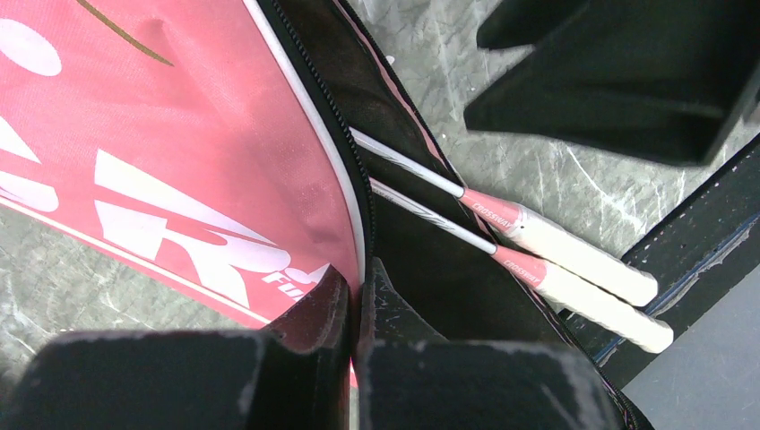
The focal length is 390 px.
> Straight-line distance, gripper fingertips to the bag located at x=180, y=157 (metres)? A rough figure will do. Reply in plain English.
approx 0.12 m
